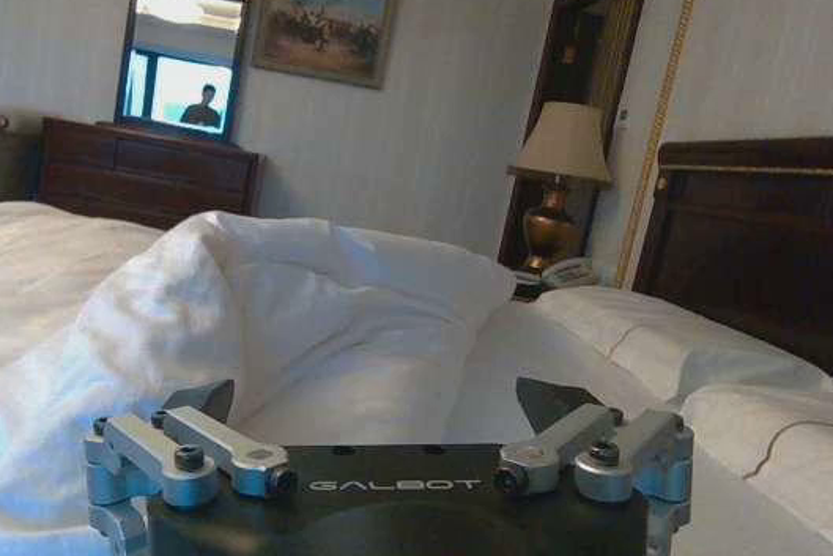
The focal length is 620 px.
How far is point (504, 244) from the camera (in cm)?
383.3
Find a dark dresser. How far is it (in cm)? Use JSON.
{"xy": [104, 170], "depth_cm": 334.8}
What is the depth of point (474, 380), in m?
1.17
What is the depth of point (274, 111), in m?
3.79
